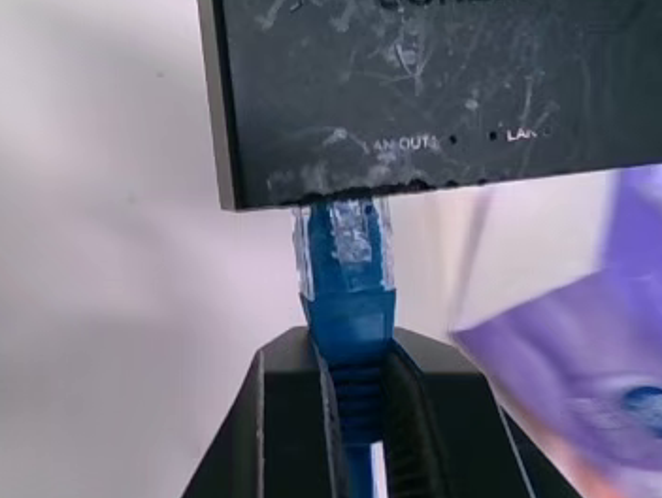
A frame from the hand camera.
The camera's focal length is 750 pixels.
Find the distance between the spot at (325, 142) and the camera. 7.6 centimetres
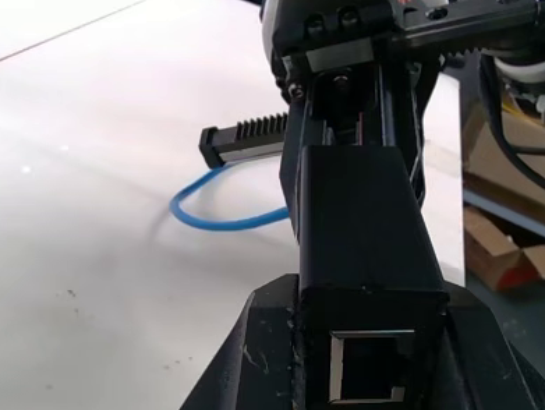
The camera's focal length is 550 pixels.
Find the distance between the spot at (16, 400) and the camera. 21.8 centimetres
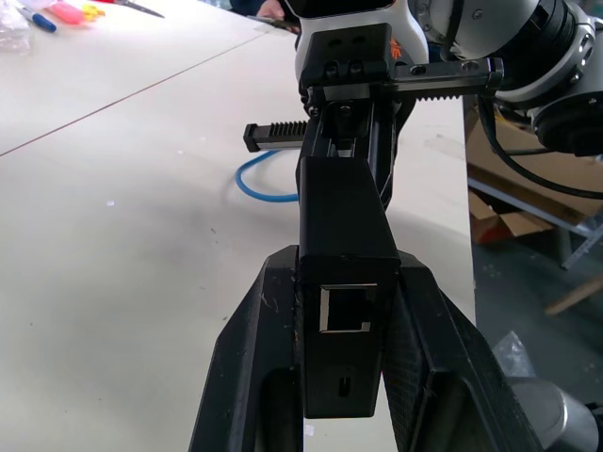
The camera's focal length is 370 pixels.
Find the distance between the small black box seen at (344, 283) and the camera. 7.3 centimetres
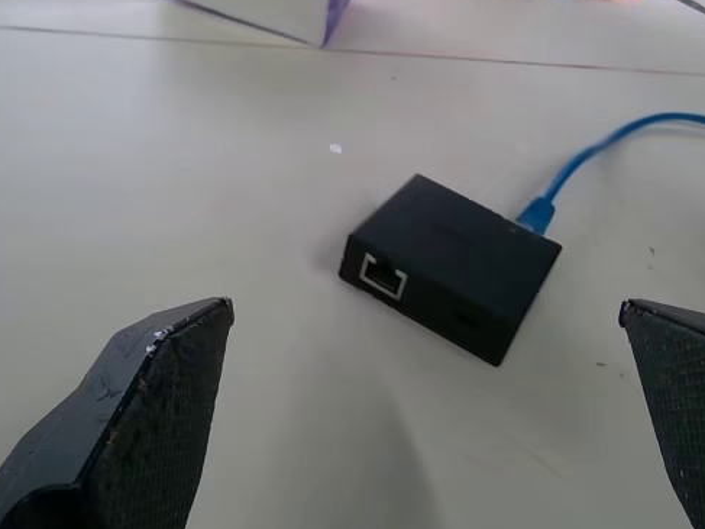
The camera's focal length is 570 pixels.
Find the distance between the blue plug seen at (537, 215) and the camera. 21.8 centimetres
